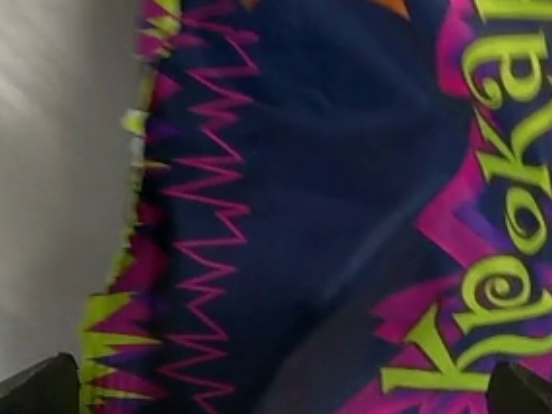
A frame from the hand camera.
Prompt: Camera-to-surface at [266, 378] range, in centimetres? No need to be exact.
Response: 14

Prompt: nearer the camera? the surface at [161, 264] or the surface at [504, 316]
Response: surface at [161, 264]

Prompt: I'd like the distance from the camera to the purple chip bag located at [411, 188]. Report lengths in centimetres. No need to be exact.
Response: 15

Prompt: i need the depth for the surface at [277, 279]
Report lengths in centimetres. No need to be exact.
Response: 14

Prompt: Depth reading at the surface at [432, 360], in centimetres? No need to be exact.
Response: 17

